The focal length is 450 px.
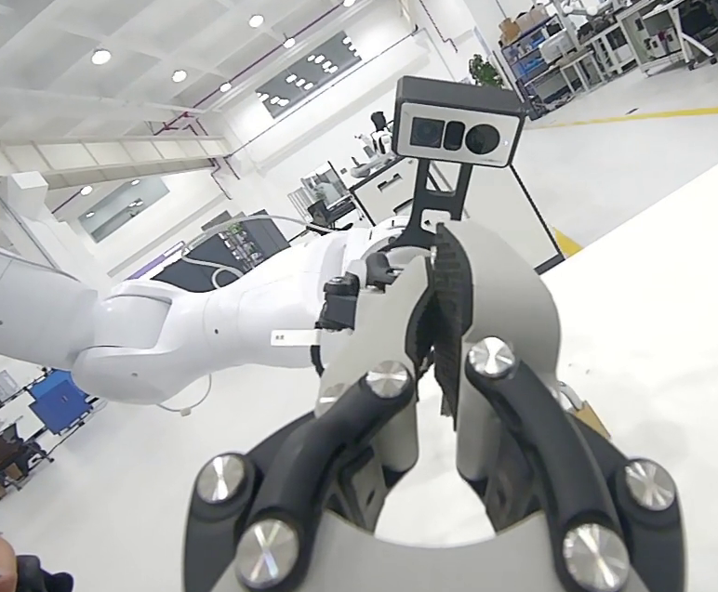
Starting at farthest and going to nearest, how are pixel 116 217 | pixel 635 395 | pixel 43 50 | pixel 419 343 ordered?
pixel 116 217
pixel 43 50
pixel 635 395
pixel 419 343

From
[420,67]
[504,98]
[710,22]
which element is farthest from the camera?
[420,67]

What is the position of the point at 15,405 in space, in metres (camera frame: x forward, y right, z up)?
(4.758, -3.372, -1.079)

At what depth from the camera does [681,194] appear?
490 mm

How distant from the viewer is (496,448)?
84 mm

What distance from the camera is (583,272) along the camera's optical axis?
1.650ft

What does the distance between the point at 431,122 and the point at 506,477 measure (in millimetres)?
181

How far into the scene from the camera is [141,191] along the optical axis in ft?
20.07

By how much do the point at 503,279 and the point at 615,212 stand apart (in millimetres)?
2529

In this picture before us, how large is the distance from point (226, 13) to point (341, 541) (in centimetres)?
593.9

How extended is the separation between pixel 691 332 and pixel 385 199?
154.5cm

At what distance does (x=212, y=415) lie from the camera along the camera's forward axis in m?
3.69

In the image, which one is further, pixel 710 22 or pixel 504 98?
pixel 710 22

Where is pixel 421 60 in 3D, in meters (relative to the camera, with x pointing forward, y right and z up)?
(5.481, 0.846, 3.080)

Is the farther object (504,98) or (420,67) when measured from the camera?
(420,67)

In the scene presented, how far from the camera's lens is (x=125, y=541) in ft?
8.96

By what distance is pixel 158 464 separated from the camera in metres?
3.47

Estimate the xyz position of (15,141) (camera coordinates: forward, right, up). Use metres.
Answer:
(4.844, -3.619, 1.627)

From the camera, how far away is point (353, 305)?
0.20m

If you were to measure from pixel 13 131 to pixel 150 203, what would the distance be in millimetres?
1677

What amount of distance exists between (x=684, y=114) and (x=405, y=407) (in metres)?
3.80

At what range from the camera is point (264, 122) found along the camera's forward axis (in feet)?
19.62

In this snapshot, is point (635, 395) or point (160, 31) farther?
point (160, 31)
